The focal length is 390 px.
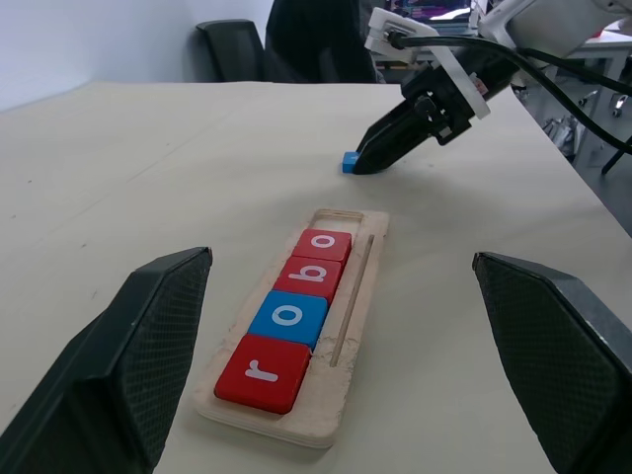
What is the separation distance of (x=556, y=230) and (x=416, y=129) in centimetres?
12.6

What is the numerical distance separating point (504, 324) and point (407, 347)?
0.104m

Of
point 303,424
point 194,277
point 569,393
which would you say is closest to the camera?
point 569,393

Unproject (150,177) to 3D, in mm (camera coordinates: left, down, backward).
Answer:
(160, -60, -375)

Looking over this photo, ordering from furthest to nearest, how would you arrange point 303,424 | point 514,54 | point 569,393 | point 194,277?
point 514,54 > point 303,424 > point 194,277 > point 569,393

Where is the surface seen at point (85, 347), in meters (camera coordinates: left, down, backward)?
(0.036, 0.017, -0.060)

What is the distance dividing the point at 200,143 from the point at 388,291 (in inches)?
12.69

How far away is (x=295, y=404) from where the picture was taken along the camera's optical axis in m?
0.151

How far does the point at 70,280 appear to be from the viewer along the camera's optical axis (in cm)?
24.1

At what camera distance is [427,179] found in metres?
0.344

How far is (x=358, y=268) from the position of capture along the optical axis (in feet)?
0.759

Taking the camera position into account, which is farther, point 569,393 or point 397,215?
point 397,215

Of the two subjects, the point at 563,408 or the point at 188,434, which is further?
the point at 188,434

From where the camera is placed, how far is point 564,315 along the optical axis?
6.7cm

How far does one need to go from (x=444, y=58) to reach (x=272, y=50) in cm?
95.0

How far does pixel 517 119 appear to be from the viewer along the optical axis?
477 millimetres

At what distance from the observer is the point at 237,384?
15.2 cm

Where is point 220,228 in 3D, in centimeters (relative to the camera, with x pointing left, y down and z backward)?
(7.0, -0.8, -28.6)

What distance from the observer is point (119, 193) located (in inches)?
13.69

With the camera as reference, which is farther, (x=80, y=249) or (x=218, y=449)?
(x=80, y=249)

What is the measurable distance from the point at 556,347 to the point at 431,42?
0.239m

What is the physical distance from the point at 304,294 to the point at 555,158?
0.312m

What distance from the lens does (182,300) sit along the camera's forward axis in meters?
0.081
